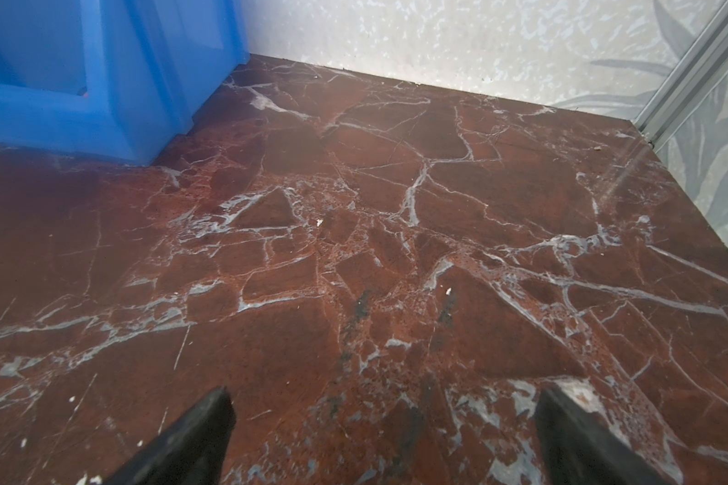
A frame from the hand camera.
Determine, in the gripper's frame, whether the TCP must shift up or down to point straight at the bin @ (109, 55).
Up.
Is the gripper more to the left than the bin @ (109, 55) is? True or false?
False.
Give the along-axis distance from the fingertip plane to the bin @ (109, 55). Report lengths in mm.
158 millimeters.
